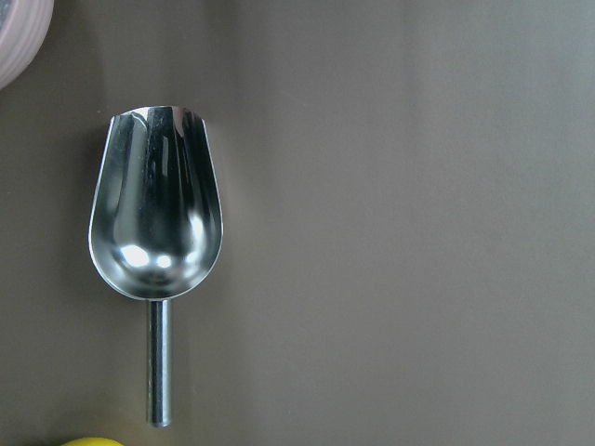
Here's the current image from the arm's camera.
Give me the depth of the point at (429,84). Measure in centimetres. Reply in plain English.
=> Measured from the camera, the point at (429,84) is 34.9 cm away.
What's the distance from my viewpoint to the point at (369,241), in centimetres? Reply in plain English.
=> In this image, the depth of the point at (369,241) is roughly 36.4 cm.
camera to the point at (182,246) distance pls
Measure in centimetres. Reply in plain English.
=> Relative to the camera, the point at (182,246) sits at a depth of 33.8 cm.
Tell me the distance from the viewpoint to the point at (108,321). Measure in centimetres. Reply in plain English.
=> The estimated depth of the point at (108,321) from the camera is 36.3 cm.
